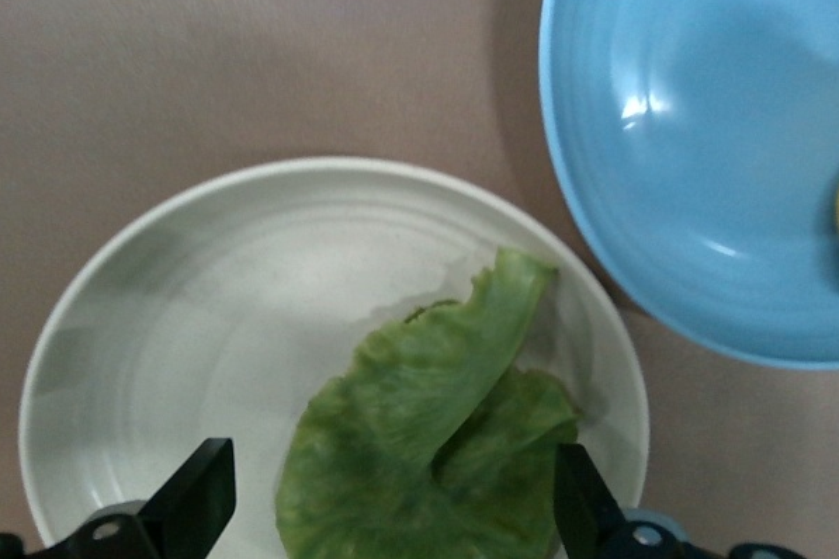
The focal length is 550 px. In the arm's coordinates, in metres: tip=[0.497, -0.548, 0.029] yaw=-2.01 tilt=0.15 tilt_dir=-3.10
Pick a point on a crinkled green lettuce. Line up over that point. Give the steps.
Crinkled green lettuce: pixel (426, 482)
Spot straight below the gripper: (395, 453)
Gap right in the image ≈ 0.010 m
Gap up in the image ≈ -0.015 m
Image right, in the arm's axes = (cos(yaw), sin(yaw)) = (cos(-2.01), sin(-2.01)) = (-0.425, -0.905)
Image up, in the arm's axes = (-sin(yaw), cos(yaw)) = (0.905, -0.425)
Move = gap right * image right + gap up * image up = 0.010 * (-0.425, -0.905) + (-0.015) * (0.905, -0.425) = (-0.018, -0.003) m
Target = tip + move = (0.497, -0.548) + (-0.018, -0.003) = (0.479, -0.551) m
Length of the move = sqrt((-0.018)^2 + (-0.003)^2) = 0.018 m
Lined up before the move (within 0.02 m)? 0.018 < 0.02, so yes
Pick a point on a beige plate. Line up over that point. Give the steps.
Beige plate: pixel (186, 299)
Spot straight below the gripper: (395, 453)
Gap right in the image ≈ -0.065 m
Gap up in the image ≈ 0.048 m
Image right, in the arm's axes = (cos(yaw), sin(yaw)) = (cos(-2.01), sin(-2.01)) = (-0.425, -0.905)
Image up, in the arm's axes = (-sin(yaw), cos(yaw)) = (0.905, -0.425)
Move = gap right * image right + gap up * image up = -0.065 * (-0.425, -0.905) + 0.048 * (0.905, -0.425) = (0.071, 0.038) m
Target = tip + move = (0.497, -0.548) + (0.071, 0.038) = (0.568, -0.510) m
Length of the move = sqrt(0.071^2 + 0.038^2) = 0.081 m
Lined up before the move (within 0.02 m)? 0.081 >= 0.02, so no
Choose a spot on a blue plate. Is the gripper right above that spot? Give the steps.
Blue plate: pixel (706, 129)
Spot straight below the gripper: (395, 453)
Gap right in the image ≈ 0.102 m
Gap up in the image ≈ 0.099 m
Image right, in the arm's axes = (cos(yaw), sin(yaw)) = (cos(-2.01), sin(-2.01)) = (-0.425, -0.905)
Image up, in the arm's axes = (-sin(yaw), cos(yaw)) = (0.905, -0.425)
Move = gap right * image right + gap up * image up = 0.102 * (-0.425, -0.905) + 0.099 * (0.905, -0.425) = (0.046, -0.134) m
Target = tip + move = (0.497, -0.548) + (0.046, -0.134) = (0.543, -0.682) m
Length of the move = sqrt(0.046^2 + (-0.134)^2) = 0.142 m
Lined up (within 0.02 m)? 0.142 >= 0.02, so no
